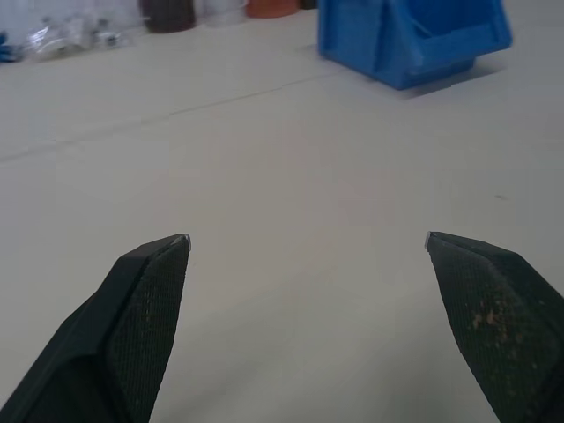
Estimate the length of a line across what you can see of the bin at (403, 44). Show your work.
Actual span ≈ 20.4 cm
Edge pixels: (318, 44), (511, 44)
Span in pixels = 511 - 318 = 193 px
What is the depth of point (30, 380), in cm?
5.6
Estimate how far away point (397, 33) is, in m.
0.31
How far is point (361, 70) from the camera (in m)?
0.37
